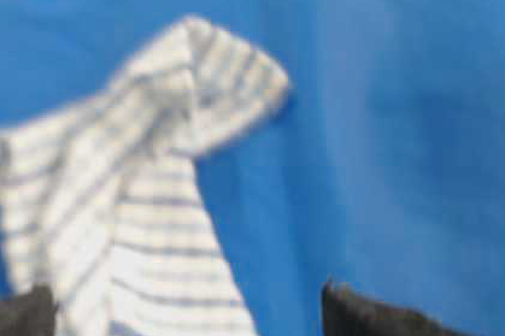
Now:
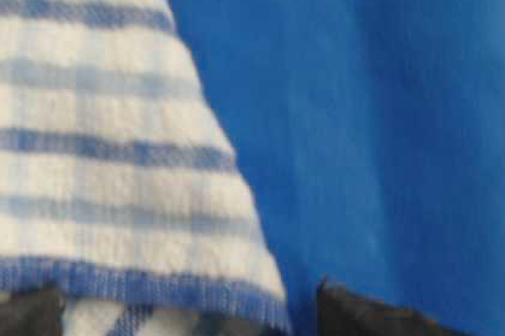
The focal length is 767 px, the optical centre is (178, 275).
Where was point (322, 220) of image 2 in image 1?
out of view
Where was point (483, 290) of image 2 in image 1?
out of view
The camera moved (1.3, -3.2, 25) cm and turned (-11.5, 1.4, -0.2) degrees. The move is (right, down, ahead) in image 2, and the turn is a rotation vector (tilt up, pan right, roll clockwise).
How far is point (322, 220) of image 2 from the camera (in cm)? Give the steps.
In image 1: out of view, so can't triangulate
Depth ≈ 16.7 cm
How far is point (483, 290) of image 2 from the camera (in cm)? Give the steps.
In image 1: out of view, so can't triangulate
Depth ≈ 16.5 cm
